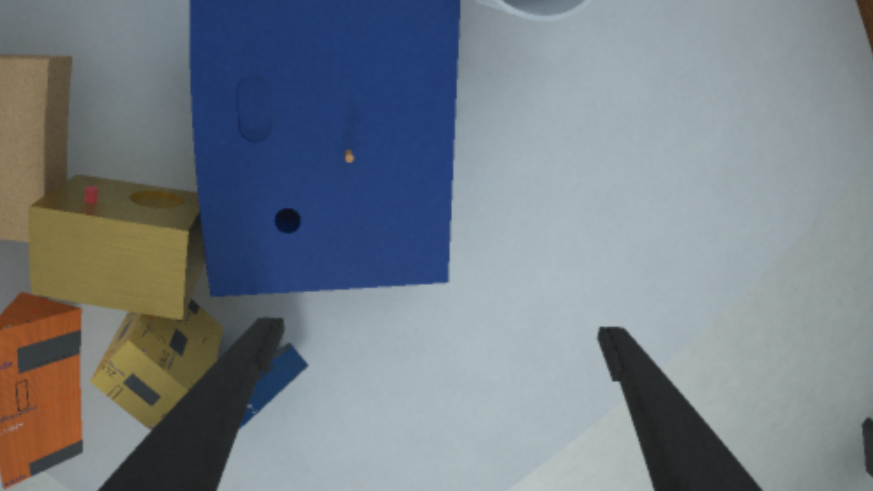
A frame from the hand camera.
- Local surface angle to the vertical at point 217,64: 90 degrees
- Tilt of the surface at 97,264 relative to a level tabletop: 0 degrees
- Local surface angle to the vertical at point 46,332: 38 degrees
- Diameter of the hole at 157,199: 37 mm
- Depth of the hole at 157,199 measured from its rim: 5 mm
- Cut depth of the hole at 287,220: 22 mm
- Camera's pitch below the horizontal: 66 degrees
